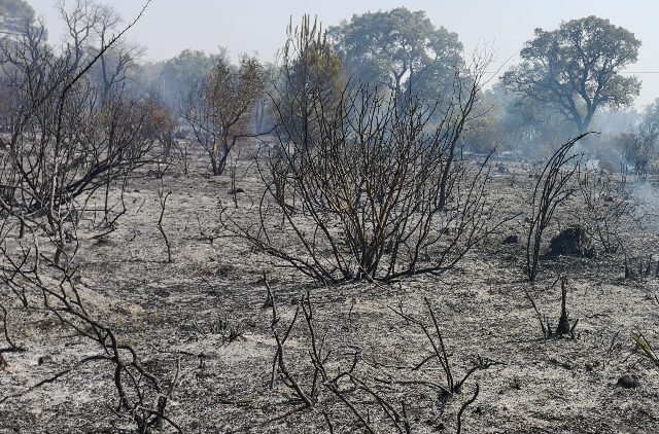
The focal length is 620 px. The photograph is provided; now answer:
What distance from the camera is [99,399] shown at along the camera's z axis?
11.6 feet

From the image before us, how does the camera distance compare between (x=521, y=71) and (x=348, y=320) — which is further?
(x=521, y=71)

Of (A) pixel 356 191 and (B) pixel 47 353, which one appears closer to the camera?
(B) pixel 47 353

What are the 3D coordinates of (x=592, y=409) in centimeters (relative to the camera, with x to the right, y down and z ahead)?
(152, 112, 359)

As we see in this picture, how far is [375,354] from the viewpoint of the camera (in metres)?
4.49

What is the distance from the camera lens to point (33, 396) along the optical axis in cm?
350

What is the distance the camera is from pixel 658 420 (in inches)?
137

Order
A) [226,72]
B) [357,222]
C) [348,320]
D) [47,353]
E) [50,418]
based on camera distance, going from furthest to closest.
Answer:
[226,72] → [357,222] → [348,320] → [47,353] → [50,418]

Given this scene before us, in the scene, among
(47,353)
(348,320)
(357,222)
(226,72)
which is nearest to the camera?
(47,353)

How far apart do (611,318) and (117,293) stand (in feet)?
15.4

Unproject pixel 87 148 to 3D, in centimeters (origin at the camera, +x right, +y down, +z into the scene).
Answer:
(-376, -106, 962)

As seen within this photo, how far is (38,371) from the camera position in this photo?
386 centimetres

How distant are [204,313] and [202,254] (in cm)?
246

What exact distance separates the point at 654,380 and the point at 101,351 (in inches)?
146

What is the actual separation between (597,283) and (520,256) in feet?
5.20

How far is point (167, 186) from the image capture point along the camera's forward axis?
50.2 ft

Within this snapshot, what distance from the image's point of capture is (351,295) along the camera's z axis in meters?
6.21

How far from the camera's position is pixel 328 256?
832 cm

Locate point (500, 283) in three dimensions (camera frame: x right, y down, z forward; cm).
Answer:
(199, 77, 719)

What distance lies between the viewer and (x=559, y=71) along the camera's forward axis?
42.9m

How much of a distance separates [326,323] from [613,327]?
246 cm

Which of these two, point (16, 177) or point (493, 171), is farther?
point (493, 171)

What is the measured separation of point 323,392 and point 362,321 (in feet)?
5.58
